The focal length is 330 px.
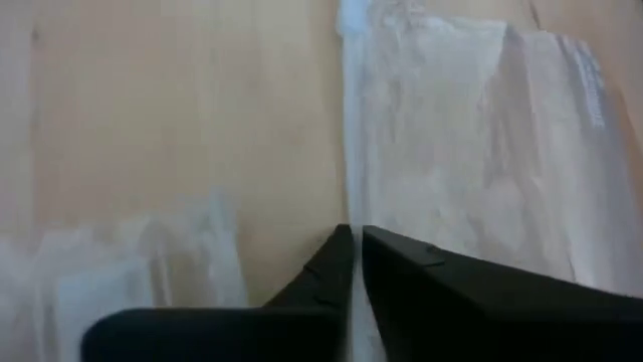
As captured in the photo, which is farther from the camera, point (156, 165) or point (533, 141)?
point (533, 141)

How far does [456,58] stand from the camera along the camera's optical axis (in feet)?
0.449

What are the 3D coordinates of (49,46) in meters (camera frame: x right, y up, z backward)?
(-0.075, 0.037, -0.089)

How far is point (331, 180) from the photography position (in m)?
0.108

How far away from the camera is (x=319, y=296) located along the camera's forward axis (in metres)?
0.062

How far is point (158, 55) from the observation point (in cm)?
9.7

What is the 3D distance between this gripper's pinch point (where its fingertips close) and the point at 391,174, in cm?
2.7

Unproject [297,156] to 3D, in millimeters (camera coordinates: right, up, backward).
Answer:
(-8, 8, -106)

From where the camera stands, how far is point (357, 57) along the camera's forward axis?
0.122 metres

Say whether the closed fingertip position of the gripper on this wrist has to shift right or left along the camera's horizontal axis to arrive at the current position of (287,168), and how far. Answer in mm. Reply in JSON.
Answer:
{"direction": "left", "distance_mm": 22}

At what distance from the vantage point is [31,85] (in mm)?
86

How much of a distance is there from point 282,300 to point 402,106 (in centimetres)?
9.0

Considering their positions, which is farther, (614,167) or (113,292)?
(614,167)

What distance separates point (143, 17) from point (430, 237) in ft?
0.388

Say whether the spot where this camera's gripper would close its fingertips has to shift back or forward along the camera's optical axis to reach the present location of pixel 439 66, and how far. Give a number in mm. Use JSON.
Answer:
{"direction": "forward", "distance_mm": 24}

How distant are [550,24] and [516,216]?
103mm

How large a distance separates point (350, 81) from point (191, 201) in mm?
68

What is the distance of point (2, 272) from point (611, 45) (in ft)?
0.875

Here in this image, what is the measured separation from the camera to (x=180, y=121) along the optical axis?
0.315 ft

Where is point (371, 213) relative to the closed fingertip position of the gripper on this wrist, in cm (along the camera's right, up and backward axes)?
(0.6, 0.8, -0.2)

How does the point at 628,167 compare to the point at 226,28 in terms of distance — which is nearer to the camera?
the point at 226,28

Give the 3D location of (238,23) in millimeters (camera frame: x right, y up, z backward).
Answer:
(-28, 53, -108)

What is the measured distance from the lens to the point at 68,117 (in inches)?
3.43

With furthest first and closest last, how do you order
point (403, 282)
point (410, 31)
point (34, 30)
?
point (410, 31)
point (34, 30)
point (403, 282)

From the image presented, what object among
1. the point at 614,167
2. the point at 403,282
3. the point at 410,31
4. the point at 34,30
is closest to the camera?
the point at 403,282

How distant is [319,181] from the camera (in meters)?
0.107
